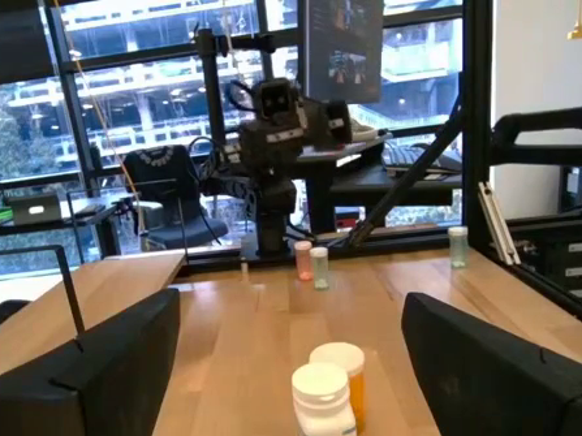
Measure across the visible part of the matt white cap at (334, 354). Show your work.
Physical size ≈ 4.2 cm
Endpoints: (316, 348), (363, 364)
Size in pixels = √((363 − 316)² + (364 − 348)²) = 50 px
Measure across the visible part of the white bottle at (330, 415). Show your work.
Physical size ≈ 3.8 cm
Endpoints: (297, 418), (353, 414)
Size in pixels = √((353 − 297)² + (418 − 414)²) = 56 px
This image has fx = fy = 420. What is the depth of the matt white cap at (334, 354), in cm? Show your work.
Distance = focal length × physical size ÷ size in pixels = 420 × 4.2 ÷ 50 = 35.3 cm
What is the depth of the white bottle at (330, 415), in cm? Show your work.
Distance = focal length × physical size ÷ size in pixels = 420 × 3.8 ÷ 56 = 28.5 cm
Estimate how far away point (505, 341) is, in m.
0.07
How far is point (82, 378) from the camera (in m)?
0.06
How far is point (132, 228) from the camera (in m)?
2.78
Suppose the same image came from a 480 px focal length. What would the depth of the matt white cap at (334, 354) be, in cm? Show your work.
Distance = focal length × physical size ÷ size in pixels = 480 × 4.2 ÷ 50 = 40.3 cm
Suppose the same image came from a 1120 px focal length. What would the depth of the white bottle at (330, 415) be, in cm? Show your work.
Distance = focal length × physical size ÷ size in pixels = 1120 × 3.8 ÷ 56 = 76.0 cm
